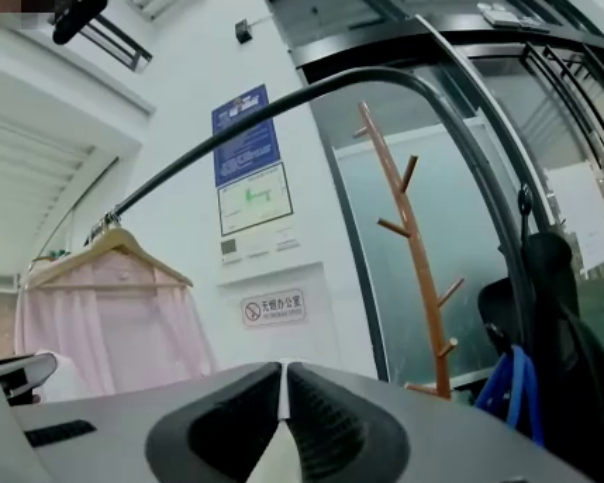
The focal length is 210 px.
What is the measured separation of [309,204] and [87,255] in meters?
0.636

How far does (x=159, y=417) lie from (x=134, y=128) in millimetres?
1697

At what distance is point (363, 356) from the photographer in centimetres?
59.4

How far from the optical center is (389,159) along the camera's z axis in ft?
1.743

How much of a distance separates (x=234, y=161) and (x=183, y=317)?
63.2 cm

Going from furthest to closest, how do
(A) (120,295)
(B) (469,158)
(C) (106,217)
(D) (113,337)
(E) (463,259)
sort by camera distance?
1. (E) (463,259)
2. (C) (106,217)
3. (A) (120,295)
4. (D) (113,337)
5. (B) (469,158)

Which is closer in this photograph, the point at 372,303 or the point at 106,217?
the point at 106,217

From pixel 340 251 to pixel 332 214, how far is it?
121 millimetres

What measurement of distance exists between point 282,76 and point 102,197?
1.566 meters

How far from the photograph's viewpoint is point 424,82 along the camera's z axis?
253 millimetres

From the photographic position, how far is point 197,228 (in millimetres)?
839

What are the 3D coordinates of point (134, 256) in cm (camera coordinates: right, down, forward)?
(-44.9, 3.5, 47.5)

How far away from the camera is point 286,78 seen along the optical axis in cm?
84.7

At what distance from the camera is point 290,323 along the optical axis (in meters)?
0.698

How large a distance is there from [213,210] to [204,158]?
28.1 centimetres

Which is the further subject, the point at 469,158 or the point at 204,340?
the point at 204,340

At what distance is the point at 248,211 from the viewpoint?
0.770 metres

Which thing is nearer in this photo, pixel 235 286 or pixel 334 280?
pixel 334 280

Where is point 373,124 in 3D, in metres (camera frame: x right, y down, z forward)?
(0.206, -0.333, 0.562)

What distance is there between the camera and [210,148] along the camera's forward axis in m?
0.371

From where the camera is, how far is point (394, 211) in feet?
3.245

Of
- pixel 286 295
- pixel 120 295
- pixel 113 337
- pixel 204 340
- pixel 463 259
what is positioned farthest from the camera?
pixel 463 259

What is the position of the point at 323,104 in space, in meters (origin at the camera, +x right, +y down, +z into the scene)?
(0.144, -0.869, 1.248)
